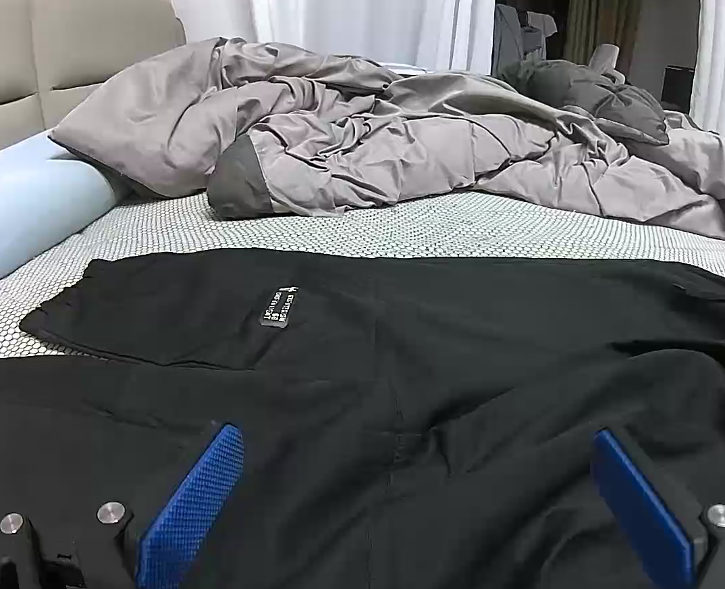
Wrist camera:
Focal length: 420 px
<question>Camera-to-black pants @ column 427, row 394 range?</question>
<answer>about 28.1 centimeters</answer>
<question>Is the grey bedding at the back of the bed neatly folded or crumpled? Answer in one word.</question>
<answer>Crumpled</answer>
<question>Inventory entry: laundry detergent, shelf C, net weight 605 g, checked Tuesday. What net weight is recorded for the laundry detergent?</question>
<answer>The recorded net weight is 605 g.</answer>
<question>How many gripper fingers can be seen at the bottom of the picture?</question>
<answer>There are two gripper fingers in view.</answer>
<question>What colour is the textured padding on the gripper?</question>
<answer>The textured padding on the gripper is blue.</answer>
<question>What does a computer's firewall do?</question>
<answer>Filters network traffic to block unwanted connections</answer>
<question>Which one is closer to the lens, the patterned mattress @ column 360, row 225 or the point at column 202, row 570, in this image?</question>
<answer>the point at column 202, row 570</answer>
